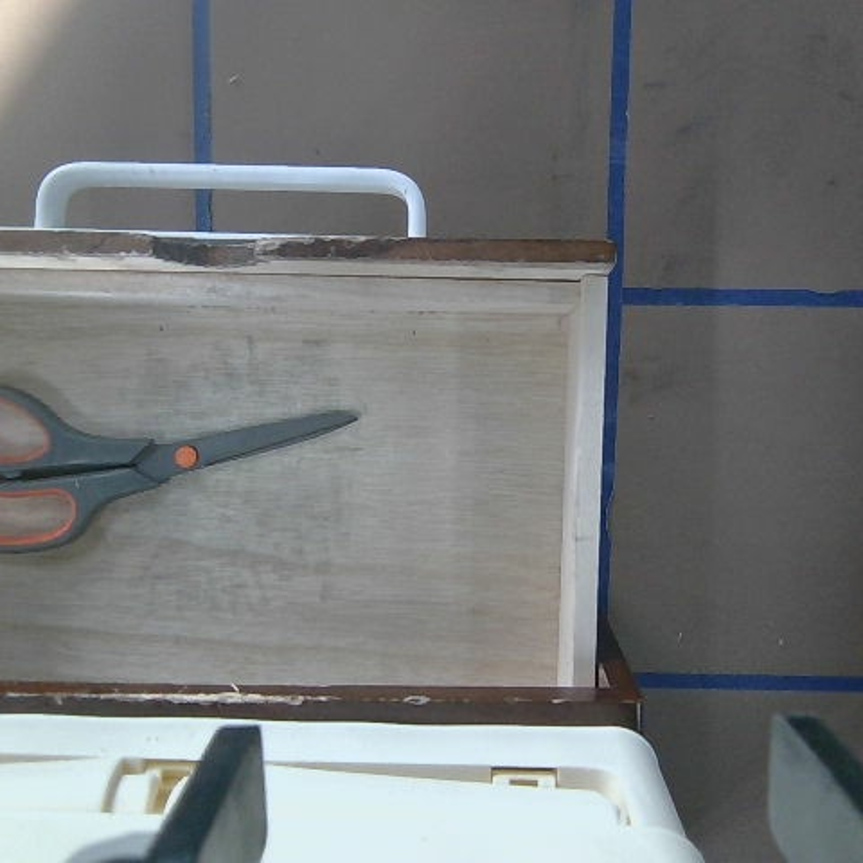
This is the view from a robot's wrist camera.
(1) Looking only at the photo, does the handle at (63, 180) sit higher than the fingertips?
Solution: yes
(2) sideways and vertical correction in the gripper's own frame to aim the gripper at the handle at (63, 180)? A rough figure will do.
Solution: 17 centimeters left; 14 centimeters up
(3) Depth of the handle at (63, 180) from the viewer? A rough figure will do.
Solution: 35 centimeters
